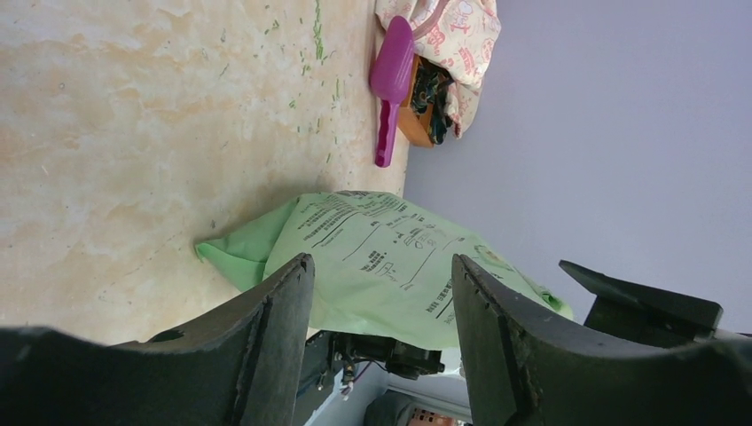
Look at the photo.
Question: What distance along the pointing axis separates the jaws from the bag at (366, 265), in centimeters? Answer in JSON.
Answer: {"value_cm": 7.7}

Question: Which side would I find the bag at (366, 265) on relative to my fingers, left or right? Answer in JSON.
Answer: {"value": "left"}

